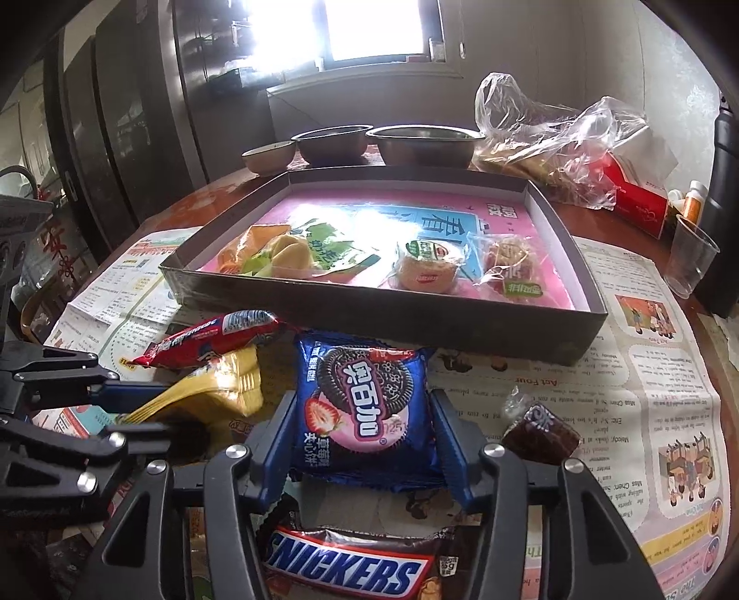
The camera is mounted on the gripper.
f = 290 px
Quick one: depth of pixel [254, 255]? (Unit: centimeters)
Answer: 17.8 cm.
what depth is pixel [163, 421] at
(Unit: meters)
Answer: 0.101 m.
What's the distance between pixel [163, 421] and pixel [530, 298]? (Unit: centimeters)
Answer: 18.9 cm.
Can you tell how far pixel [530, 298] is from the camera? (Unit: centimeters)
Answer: 12.7 cm.
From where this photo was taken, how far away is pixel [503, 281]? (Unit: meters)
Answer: 0.138 m.
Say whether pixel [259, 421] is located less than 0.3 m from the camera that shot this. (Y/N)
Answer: Y.
